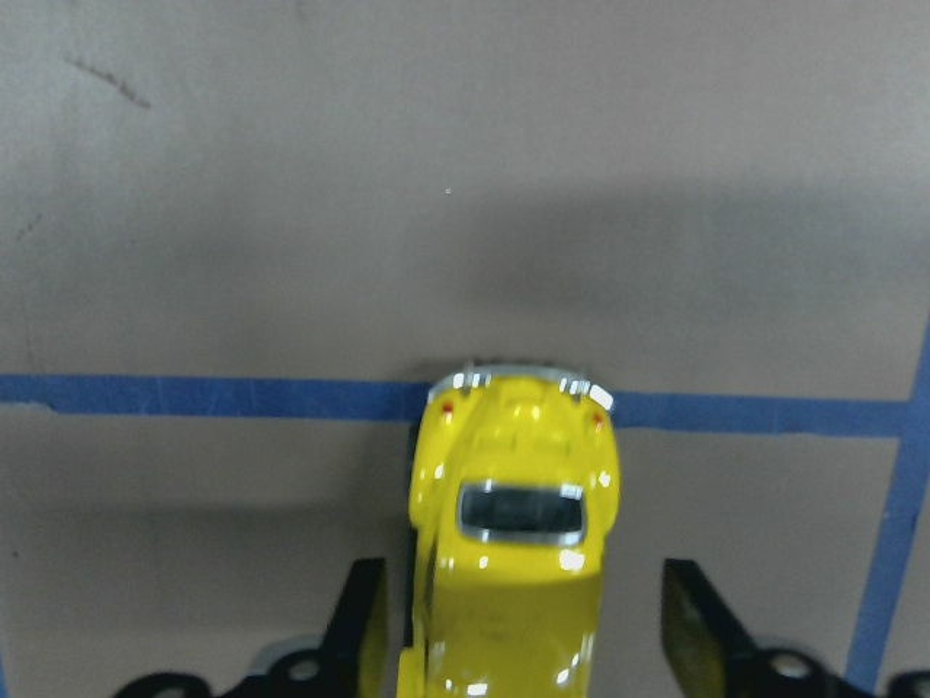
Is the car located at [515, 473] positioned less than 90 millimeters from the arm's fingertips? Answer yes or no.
Yes
